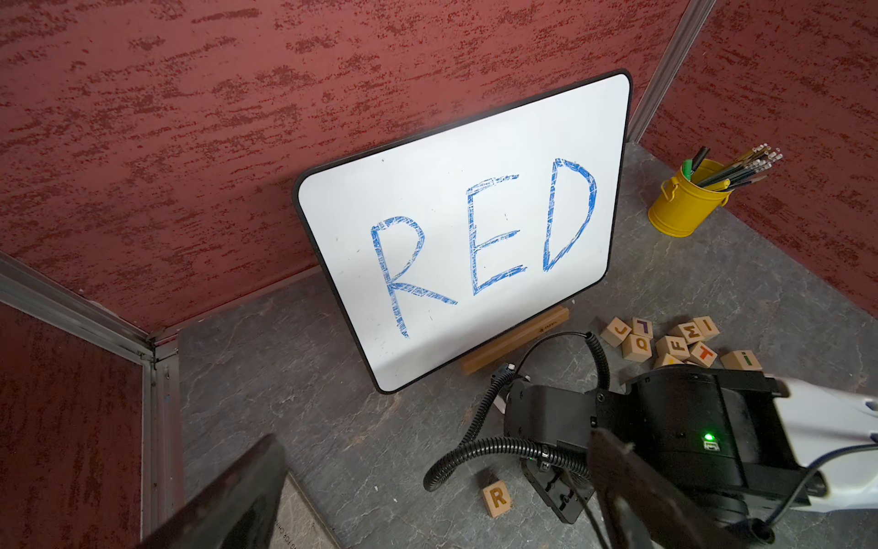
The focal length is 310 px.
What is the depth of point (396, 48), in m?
0.42
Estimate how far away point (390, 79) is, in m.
0.44
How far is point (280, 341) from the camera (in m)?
0.53
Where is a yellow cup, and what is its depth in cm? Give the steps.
Pixel: (684, 204)
Opposite edges: (671, 177), (706, 216)
Size in the image = √((706 - 671)² + (216 - 177)²) = 52 px
True size ≈ 9.7 cm
Depth = focal length · true size / size in the image = 310 · 9.7 / 52 = 57.8 cm
